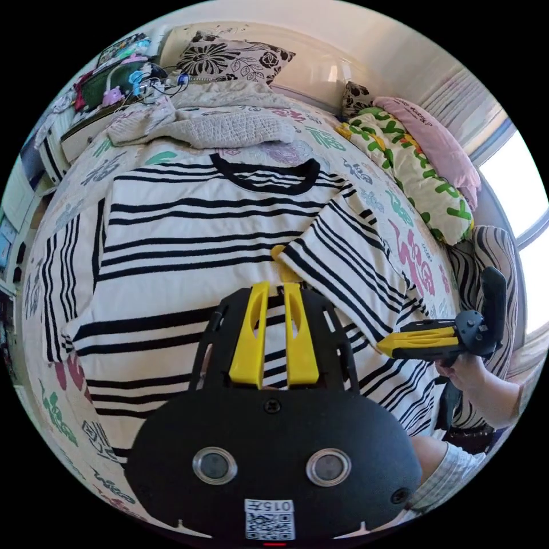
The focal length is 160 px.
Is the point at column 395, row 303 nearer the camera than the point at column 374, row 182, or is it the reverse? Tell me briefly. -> Closer: the point at column 395, row 303
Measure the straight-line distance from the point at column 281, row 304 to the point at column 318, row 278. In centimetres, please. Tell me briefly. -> They're about 6 centimeters apart.
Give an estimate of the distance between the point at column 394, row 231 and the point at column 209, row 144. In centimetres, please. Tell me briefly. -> I get 47 centimeters.
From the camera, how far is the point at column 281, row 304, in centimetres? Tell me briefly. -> 18 centimeters.
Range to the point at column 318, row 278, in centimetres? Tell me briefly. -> About 20 centimeters.
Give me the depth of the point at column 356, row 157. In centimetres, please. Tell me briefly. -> About 45 centimeters.
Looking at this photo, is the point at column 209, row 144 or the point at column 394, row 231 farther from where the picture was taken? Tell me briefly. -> Farther: the point at column 394, row 231
